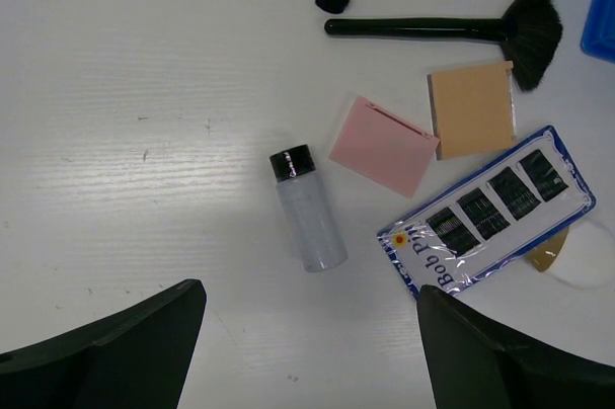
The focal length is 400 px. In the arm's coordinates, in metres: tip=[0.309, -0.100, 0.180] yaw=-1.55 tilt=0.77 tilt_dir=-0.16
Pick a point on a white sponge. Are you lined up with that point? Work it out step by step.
White sponge: pixel (583, 253)
Where the gripper would land if lowered straight down: (281, 241)
Gap right in the image ≈ 0.255 m
Gap up in the image ≈ -0.012 m
Image right, in the arm's axes = (cos(yaw), sin(yaw)) = (cos(-1.55), sin(-1.55)) = (0.021, -1.000)
Image up, in the arm's axes = (-sin(yaw), cos(yaw)) = (1.000, 0.021)
Move = gap right · image right + gap up · image up = 0.255 · (0.021, -1.000) + (-0.012) · (1.000, 0.021) = (-0.007, -0.255) m
New position = tip + move = (0.309, -0.100) + (-0.007, -0.255) = (0.302, -0.355) m
Length of the move = √((-0.007)² + (-0.255)²) = 0.255 m
Lined up (within 0.02 m)? 0.255 ≥ 0.02, so no
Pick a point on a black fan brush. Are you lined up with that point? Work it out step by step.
Black fan brush: pixel (446, 28)
Where the gripper would land if lowered straight down: (281, 241)
Gap right in the image ≈ 0.124 m
Gap up in the image ≈ 0.160 m
Image right, in the arm's axes = (cos(yaw), sin(yaw)) = (cos(-1.55), sin(-1.55)) = (0.021, -1.000)
Image up, in the arm's axes = (-sin(yaw), cos(yaw)) = (1.000, 0.021)
Move = gap right · image right + gap up · image up = 0.124 · (0.021, -1.000) + 0.160 · (1.000, 0.021) = (0.163, -0.121) m
New position = tip + move = (0.309, -0.100) + (0.163, -0.121) = (0.472, -0.221) m
Length of the move = √(0.163² + (-0.121)²) = 0.203 m
Lined up (within 0.02 m)? 0.203 ≥ 0.02, so no
